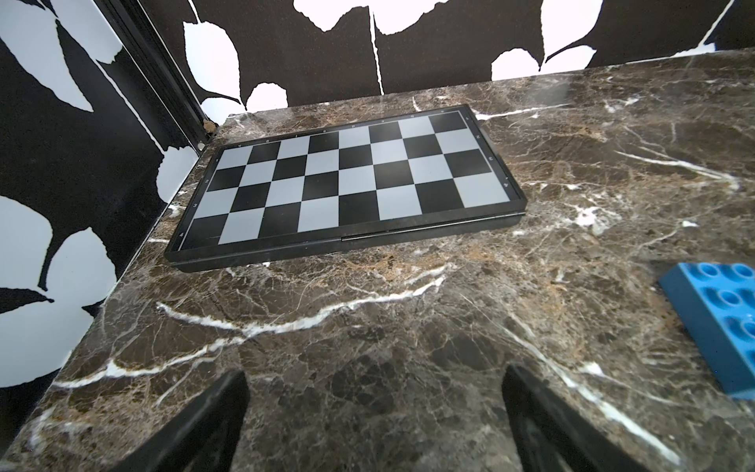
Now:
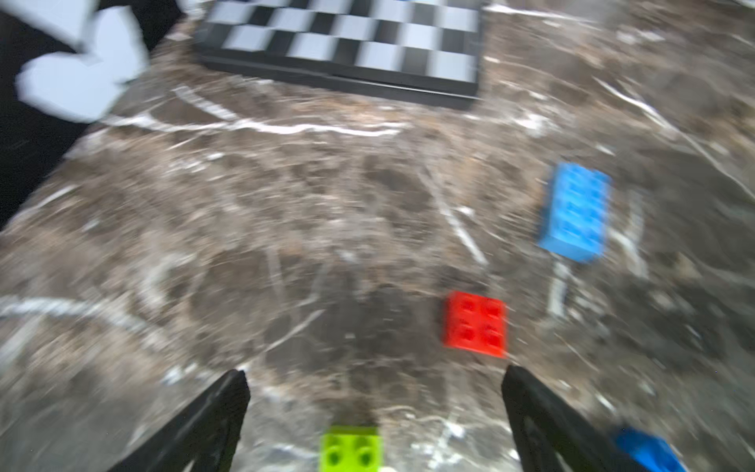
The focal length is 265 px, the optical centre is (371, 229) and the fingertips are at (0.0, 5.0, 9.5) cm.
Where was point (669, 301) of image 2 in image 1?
out of view
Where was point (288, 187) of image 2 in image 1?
[332, 419]
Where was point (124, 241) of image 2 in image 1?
out of view
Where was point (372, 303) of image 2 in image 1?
out of view
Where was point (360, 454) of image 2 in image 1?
out of view
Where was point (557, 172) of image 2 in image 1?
[670, 275]
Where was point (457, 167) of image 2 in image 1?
[542, 303]
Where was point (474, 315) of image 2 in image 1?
out of view
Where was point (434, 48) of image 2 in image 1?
[453, 175]
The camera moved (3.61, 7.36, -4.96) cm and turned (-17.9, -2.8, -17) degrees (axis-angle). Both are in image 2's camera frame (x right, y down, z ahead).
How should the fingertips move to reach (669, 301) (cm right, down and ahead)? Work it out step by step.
Match in image 1: out of view, so can't triangulate
Estimated depth ≈ 18.5 cm
Right of the camera ≈ 21.0 cm
Down from the camera ≈ 4.8 cm
From the fingertips = (right, down, depth) - fingertips = (21.0, 4.8, 18.5) - (0.0, 5.0, 9.5) = (21.0, -0.2, 9.0) cm
If I closed now, would that point be between the fingertips? no
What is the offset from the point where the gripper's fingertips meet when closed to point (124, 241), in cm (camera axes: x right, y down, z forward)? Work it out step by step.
Match in image 1: out of view, so can't triangulate
Estimated depth ≈ 20.5 cm
Right of the camera = (x - centre x) × depth / focal length = (124 - 371) × 20.5 / 265 = -19.1 cm
Down from the camera = (y - centre y) × depth / focal length = (241 - 229) × 20.5 / 265 = 0.9 cm
From the fingertips = (right, down, depth) - fingertips = (-19.1, 0.9, 20.5) - (0.0, 5.0, 9.5) = (-19.1, -4.1, 11.0) cm
If I closed now, would that point be between the fingertips? no
